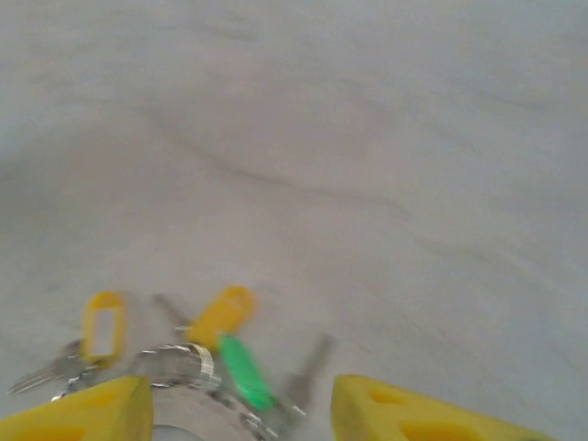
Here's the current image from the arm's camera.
[request] Scanning the photo from its right edge to its left, does the centre come after or before the silver key located at (68, 366)?
[reply] before
[request] Viewed from the camera, which direction does the green tag located at (243, 370) move if it trades places with the silver key located at (68, 366): left or right?
[reply] left
